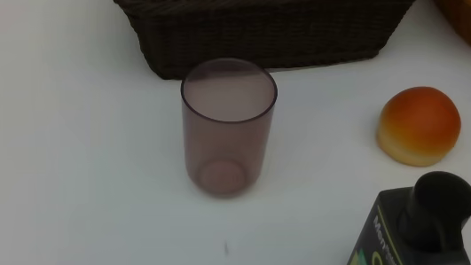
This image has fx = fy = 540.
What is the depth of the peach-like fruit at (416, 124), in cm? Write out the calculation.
Real size ≈ 6.4 cm
Edges: (391, 99), (446, 155)
Size in the image = √((446 − 391)² + (155 − 99)²) = 78 px
Depth = focal length × real size ÷ size in the image = 540 × 6.4 ÷ 78 = 44.3 cm
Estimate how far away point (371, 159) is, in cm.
46.0
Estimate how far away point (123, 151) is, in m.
0.461
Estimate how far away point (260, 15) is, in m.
0.462
